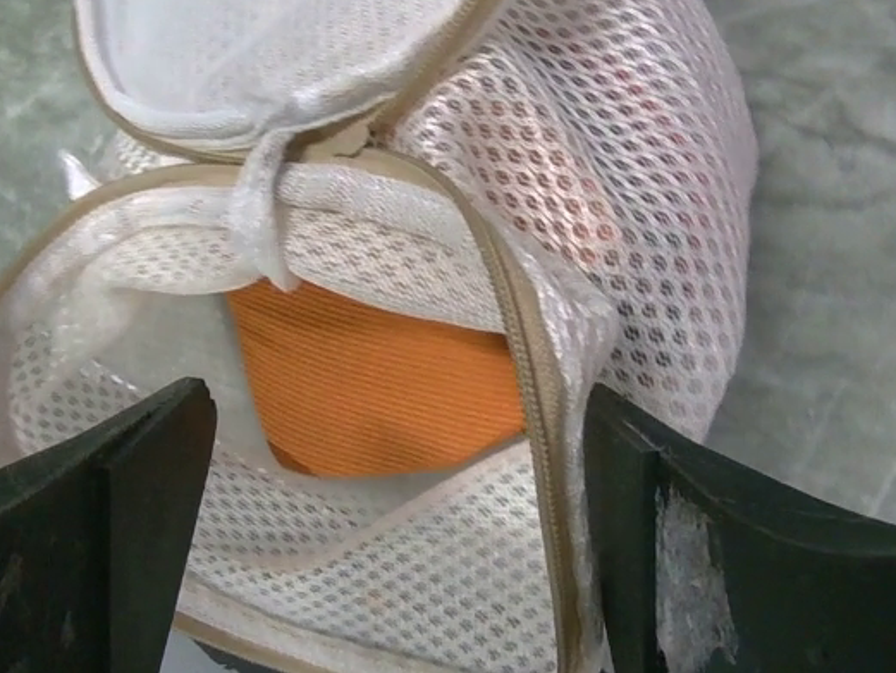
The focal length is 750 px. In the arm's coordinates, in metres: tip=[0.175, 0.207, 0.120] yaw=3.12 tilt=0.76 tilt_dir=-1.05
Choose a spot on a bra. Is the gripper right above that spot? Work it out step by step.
Bra: at (374, 379)
Going straight down, the gripper lands at: (465, 347)
Error right in the picture ≈ -0.026 m
Error up in the picture ≈ -0.012 m
Picture right, in the arm's axes = (cos(yaw), sin(yaw)) = (cos(3.12), sin(3.12)) = (-1.000, 0.022)
Picture up, in the arm's axes = (-sin(yaw), cos(yaw)) = (-0.022, -1.000)
Move = error right × picture right + error up × picture up = -0.026 × (-1.000, 0.022) + (-0.012) × (-0.022, -1.000) = (0.026, 0.011) m
Goal = tip + move = (0.175, 0.207) + (0.026, 0.011) = (0.201, 0.218) m
Distance to move = √(0.026² + 0.011²) = 0.028 m
Lined up (within 0.02 m)? 0.028 ≥ 0.02, so no
